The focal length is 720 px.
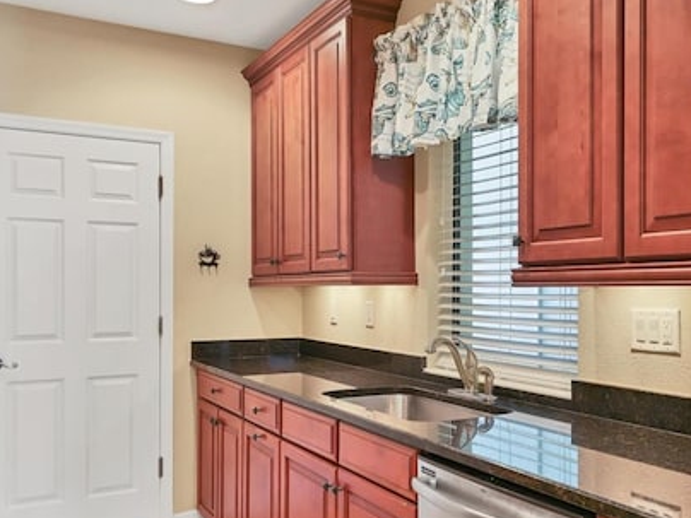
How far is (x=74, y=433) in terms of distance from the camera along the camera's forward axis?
3707mm

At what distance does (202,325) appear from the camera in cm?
401

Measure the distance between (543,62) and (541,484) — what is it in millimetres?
1063

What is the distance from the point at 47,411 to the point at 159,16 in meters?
2.04

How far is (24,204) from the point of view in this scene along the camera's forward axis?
12.0 feet

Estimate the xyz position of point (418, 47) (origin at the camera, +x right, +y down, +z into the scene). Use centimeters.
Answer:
(29, -82, 280)

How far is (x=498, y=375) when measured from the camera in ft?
8.51

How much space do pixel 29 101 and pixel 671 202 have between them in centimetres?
318

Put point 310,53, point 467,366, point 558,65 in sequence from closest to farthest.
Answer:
1. point 558,65
2. point 467,366
3. point 310,53

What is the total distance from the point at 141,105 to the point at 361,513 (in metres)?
2.59

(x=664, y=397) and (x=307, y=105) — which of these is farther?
(x=307, y=105)

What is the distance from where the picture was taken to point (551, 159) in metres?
1.81

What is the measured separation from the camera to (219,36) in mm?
4012

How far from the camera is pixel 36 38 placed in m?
3.70

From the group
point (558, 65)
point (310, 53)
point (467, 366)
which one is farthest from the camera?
point (310, 53)

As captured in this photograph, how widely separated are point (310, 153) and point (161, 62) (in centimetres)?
118

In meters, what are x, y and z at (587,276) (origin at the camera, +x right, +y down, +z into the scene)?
(0.59, 0.04, 1.71)

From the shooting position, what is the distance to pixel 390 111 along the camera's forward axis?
2891 millimetres

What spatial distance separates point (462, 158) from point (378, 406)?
1.04 meters

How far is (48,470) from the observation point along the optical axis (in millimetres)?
3649

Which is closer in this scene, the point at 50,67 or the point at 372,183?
the point at 372,183

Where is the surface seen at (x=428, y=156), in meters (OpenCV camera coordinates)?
(0.35, -0.43, 3.02)

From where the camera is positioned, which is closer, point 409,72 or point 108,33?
point 409,72
